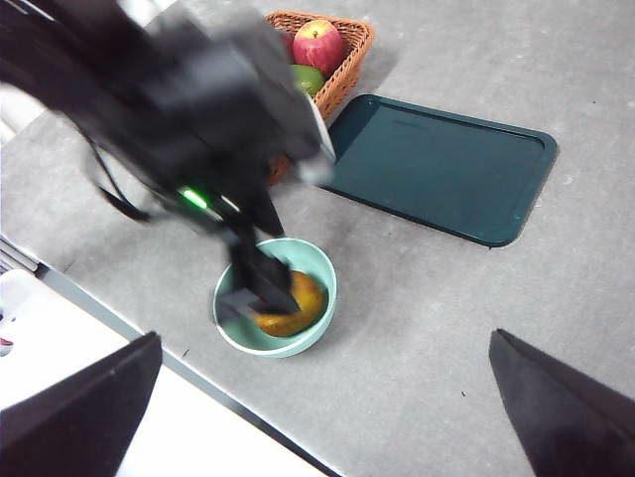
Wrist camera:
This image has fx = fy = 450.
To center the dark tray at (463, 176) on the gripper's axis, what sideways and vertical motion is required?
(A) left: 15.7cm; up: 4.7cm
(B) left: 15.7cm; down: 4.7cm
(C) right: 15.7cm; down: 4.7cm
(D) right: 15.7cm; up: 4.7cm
(C) right: 15.7cm; down: 4.7cm
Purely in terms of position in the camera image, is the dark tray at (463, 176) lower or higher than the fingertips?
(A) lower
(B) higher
(B) higher
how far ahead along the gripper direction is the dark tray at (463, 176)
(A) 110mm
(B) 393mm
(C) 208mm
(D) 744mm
(B) 393mm
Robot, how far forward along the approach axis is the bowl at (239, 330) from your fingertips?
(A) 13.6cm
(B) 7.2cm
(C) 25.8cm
(C) 25.8cm
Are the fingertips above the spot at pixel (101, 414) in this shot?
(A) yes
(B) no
(A) yes
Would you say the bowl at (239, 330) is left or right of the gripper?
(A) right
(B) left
(B) left
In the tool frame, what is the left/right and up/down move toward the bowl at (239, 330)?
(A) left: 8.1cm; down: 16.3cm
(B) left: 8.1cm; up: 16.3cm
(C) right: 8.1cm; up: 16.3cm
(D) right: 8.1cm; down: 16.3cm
(A) left: 8.1cm; down: 16.3cm
